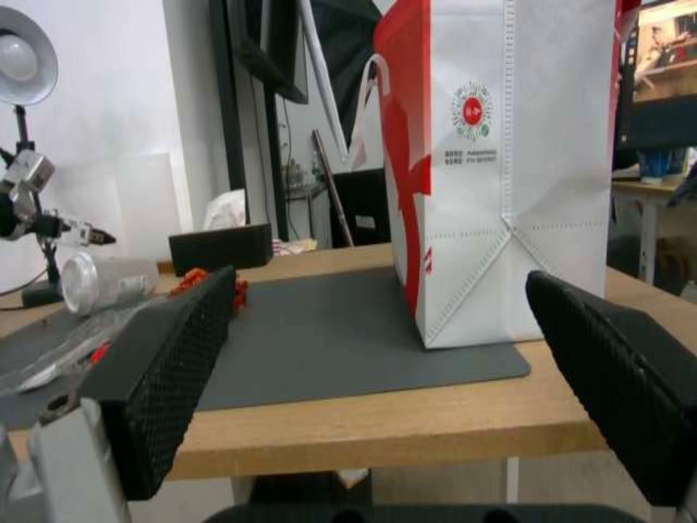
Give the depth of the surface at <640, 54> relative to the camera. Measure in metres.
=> ~1.163 m.
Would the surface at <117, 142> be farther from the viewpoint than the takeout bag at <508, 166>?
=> Yes.
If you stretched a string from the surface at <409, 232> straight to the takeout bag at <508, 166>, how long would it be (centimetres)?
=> ~11.8 cm.
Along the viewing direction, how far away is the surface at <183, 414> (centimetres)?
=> ~9.0 cm.
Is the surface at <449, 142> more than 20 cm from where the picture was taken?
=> Yes.
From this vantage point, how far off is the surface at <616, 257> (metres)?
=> ~1.854 m.
